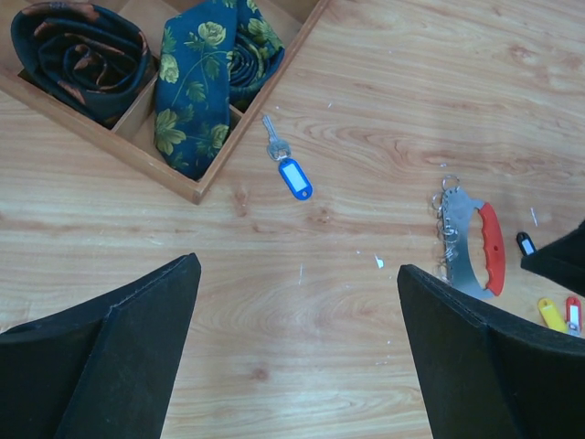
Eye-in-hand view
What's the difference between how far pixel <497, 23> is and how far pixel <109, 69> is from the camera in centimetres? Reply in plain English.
Just about 22.6 cm.
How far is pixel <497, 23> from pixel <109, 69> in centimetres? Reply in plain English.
It comes to 54.9 cm.
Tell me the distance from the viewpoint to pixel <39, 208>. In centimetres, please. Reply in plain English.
31.2 cm.
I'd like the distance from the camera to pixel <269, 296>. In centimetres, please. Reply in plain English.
Depth: 35.8 cm.
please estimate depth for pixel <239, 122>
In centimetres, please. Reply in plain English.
Pixel <239, 122> sits about 33.2 cm away.
